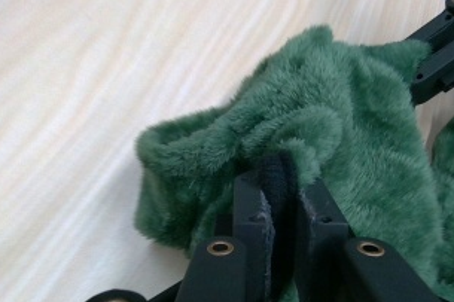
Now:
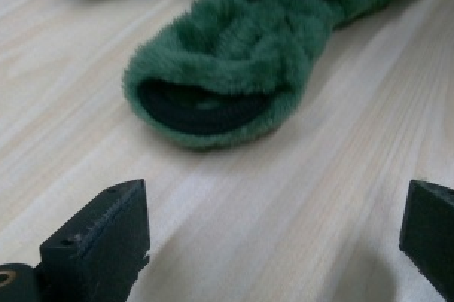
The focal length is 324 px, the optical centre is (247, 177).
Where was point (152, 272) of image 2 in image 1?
out of view
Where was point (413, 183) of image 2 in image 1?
on the gripper
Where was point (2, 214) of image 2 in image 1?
out of view
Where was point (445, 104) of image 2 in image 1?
out of view
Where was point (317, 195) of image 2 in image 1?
out of view
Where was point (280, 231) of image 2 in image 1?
out of view
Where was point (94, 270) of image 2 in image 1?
on the gripper
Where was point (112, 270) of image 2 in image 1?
on the gripper
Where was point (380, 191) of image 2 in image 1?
out of view
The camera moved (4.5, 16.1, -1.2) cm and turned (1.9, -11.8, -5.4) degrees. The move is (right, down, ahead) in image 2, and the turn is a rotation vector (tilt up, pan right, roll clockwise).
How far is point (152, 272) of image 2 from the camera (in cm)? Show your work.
Same point in image 1: out of view, so can't triangulate
Depth by eye ≈ 10.7 cm
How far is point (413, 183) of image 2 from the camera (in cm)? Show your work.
Same point in image 1: it moves with the camera, so can't triangulate
Depth by eye ≈ 8.4 cm
